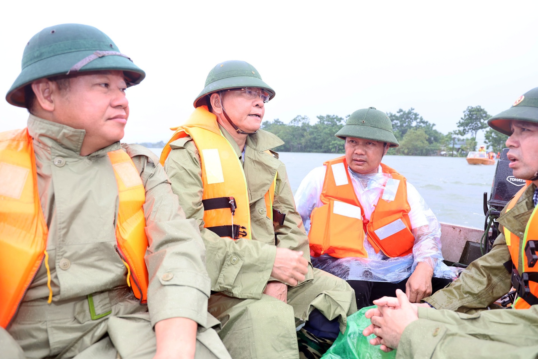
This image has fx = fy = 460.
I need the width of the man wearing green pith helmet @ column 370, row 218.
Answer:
About 56cm.
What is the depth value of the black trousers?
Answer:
Roughly 200cm.
